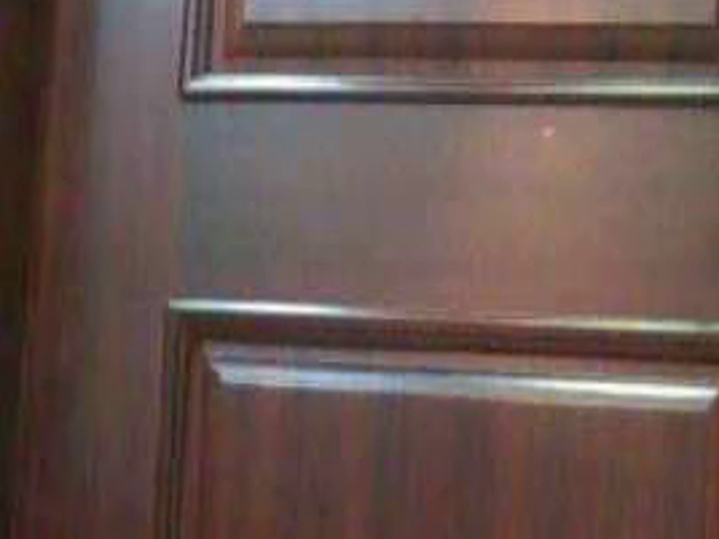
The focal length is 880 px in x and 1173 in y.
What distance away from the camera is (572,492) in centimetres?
61.5

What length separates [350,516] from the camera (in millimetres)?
633

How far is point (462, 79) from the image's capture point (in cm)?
67.5

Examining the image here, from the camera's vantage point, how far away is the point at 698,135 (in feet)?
2.114

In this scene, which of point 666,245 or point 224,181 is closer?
point 666,245

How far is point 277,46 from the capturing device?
27.58 inches

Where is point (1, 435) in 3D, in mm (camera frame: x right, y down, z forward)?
(-265, 93, 641)

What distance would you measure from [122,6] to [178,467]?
0.281 metres

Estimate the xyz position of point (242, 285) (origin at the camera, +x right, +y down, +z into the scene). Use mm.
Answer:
(-88, 11, 671)

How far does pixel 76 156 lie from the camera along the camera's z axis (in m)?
0.705

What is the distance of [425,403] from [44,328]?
30.0 cm

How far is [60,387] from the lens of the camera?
674 millimetres

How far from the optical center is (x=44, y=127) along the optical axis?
0.704m

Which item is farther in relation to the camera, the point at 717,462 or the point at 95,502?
the point at 95,502

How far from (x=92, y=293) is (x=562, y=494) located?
1.226ft

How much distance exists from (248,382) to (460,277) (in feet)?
0.553

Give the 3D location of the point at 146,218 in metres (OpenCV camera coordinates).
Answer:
(-0.165, -0.028, 0.690)

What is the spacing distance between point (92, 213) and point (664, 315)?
0.435 metres

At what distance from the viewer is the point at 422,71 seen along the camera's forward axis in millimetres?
681

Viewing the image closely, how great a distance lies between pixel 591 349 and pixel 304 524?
22.8 centimetres
